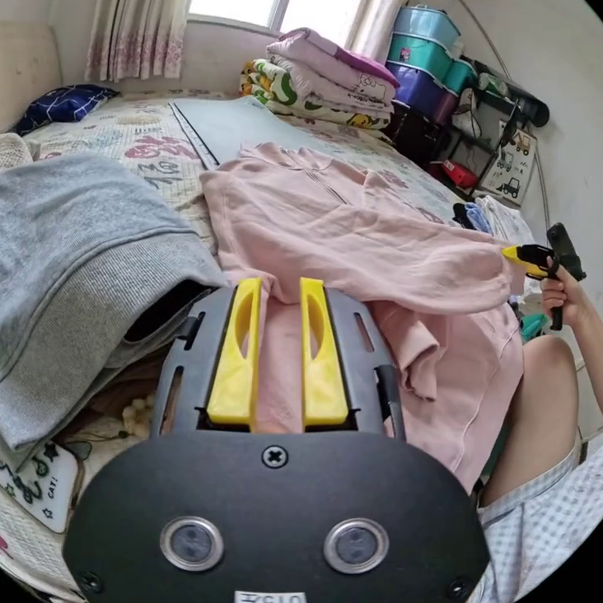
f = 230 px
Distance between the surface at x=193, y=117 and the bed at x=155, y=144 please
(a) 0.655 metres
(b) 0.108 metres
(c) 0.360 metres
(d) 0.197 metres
c

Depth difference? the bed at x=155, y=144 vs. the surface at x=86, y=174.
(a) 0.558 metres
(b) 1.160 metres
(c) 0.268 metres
c

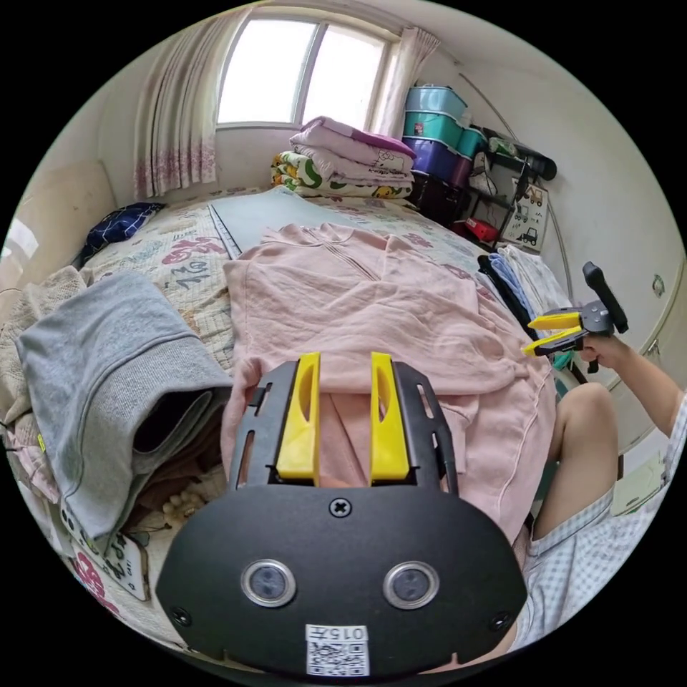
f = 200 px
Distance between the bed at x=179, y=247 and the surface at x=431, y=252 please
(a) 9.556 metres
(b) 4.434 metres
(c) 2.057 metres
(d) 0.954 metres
d

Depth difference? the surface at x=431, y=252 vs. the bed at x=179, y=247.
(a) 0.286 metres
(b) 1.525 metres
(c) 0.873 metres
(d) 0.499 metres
a

